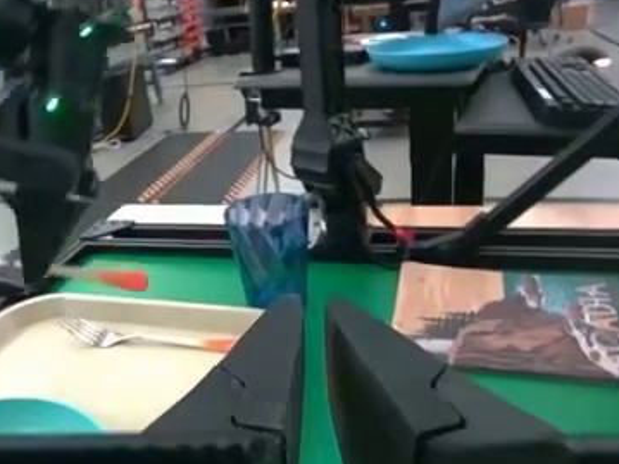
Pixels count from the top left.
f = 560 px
> Between the orange-red handle near (111,276) and pixel (540,390), what's the distance?
(A) 505 millimetres
(B) 843 millimetres
(C) 303 millimetres
(A)
> What's the camera depth reading for the orange-red handle near (111,276)?
(A) 1378 millimetres
(B) 704 millimetres
(B)
> Does pixel (64,88) or pixel (504,38) sit farther from the camera?
(A) pixel (64,88)
(B) pixel (504,38)
(B)
> Can you tell how far pixel (445,62) is from the camera?
(A) 968 millimetres
(B) 2005 millimetres
(A)
> Has pixel (540,390) got more than 900 millimetres of space between it and the camera?
(A) Yes
(B) No
(B)
> Find the depth of pixel (81,457).
(A) 56 millimetres
(B) 33 millimetres
(B)
